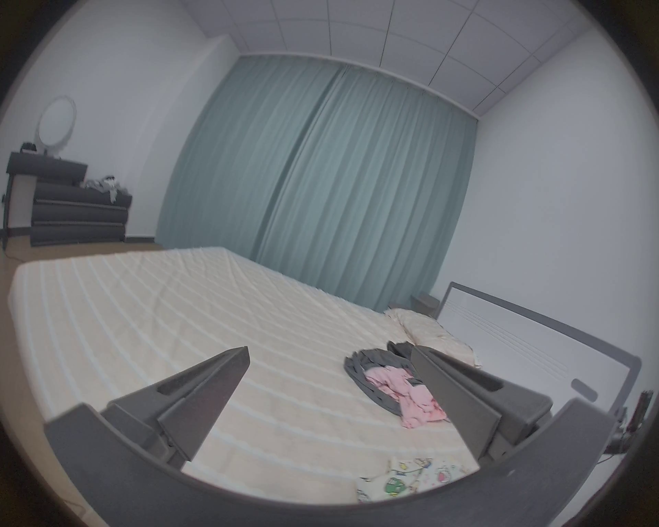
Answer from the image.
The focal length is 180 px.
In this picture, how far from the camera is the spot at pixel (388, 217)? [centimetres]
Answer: Looks like 160.4 cm.
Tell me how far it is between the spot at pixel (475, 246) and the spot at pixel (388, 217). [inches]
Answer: roughly 32.3 in
